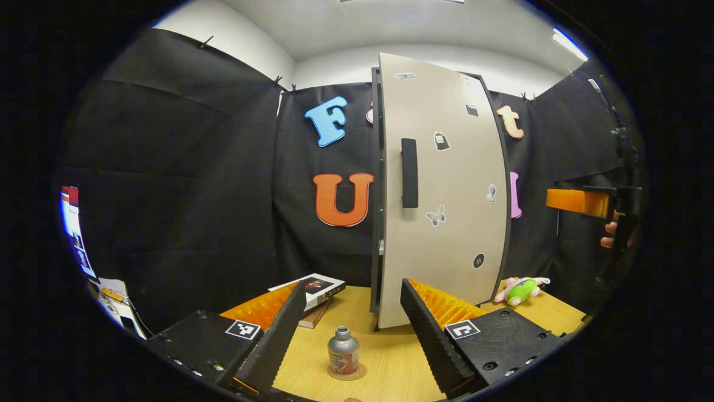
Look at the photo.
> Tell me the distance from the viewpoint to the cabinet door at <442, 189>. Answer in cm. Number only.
37
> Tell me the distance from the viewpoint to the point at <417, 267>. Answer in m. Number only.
0.36
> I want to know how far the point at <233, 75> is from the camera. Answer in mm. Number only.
668
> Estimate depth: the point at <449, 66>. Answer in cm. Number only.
122
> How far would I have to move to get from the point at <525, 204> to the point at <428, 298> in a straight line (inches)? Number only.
44
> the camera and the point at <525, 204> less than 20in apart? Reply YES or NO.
NO
